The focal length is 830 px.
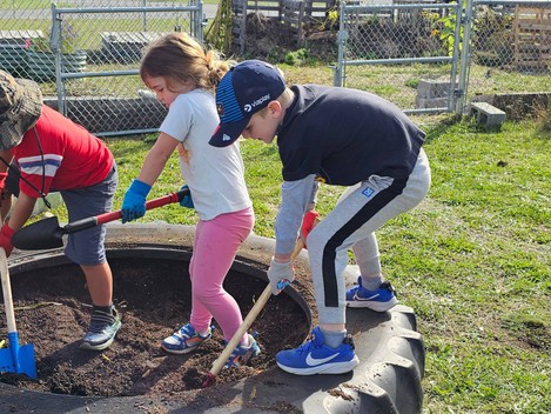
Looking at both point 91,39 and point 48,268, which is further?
point 91,39

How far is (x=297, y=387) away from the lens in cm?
286

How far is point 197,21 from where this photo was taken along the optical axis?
812 centimetres

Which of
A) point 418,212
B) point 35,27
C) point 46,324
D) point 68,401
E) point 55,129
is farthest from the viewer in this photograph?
point 35,27

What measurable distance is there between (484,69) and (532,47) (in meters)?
1.31

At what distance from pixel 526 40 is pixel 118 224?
11471mm

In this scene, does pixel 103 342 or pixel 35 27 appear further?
pixel 35 27

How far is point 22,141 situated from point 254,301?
1.45 m

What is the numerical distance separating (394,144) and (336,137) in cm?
22

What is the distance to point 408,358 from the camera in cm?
320

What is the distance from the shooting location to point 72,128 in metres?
3.39

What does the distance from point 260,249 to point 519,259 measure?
188 centimetres

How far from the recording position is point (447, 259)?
5174mm

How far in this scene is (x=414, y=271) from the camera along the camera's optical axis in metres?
4.95

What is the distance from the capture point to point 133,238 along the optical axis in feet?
14.1

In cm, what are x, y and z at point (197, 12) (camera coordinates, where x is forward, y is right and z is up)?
(810, -76, 191)

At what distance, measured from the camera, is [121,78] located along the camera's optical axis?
1040 cm

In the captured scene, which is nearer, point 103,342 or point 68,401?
point 68,401

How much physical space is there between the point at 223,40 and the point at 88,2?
4.51m

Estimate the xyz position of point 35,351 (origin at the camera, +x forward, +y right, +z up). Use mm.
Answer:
(3643, -1069, -642)

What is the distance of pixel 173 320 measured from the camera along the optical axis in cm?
407

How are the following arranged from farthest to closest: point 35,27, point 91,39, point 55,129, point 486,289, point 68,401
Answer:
point 35,27 → point 91,39 → point 486,289 → point 55,129 → point 68,401

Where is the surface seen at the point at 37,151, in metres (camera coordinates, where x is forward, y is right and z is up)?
(3.19, -0.93, 0.22)
